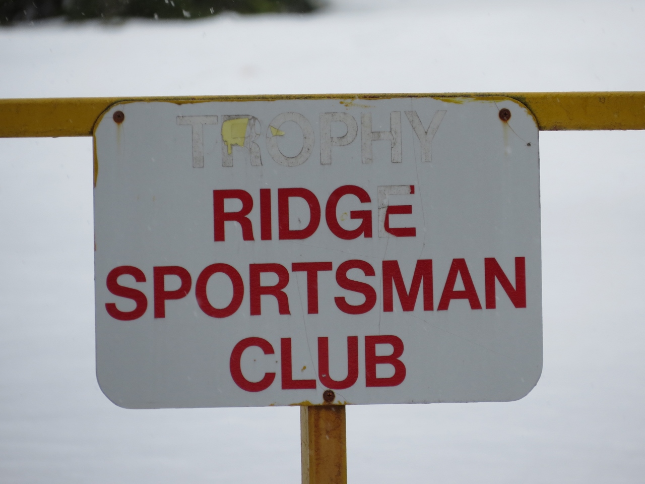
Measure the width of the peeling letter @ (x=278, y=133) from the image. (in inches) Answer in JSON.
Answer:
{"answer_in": 2.0}
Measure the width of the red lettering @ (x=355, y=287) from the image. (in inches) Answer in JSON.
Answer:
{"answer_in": 1.6}
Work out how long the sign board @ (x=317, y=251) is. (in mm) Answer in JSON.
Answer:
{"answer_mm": 454}
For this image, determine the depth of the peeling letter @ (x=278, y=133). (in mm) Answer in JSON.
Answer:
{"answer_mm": 965}
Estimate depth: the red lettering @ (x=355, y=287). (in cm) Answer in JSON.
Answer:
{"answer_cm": 95.9}
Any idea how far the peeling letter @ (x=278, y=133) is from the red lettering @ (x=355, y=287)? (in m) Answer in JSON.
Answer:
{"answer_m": 0.177}
